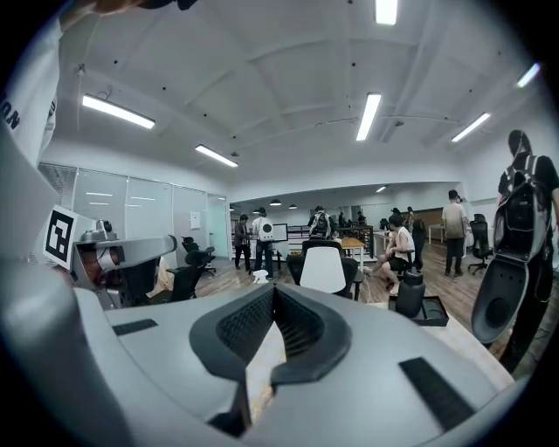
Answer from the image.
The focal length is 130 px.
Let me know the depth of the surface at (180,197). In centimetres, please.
Approx. 289.7cm.
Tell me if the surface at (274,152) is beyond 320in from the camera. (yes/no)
No.
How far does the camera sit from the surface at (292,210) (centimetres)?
Approx. 544.3cm.
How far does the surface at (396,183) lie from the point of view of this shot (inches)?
Approx. 110.6in.
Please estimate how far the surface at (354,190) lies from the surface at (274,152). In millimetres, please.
Approx. 3518mm.
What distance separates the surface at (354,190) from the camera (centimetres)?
Approx. 494.0cm.
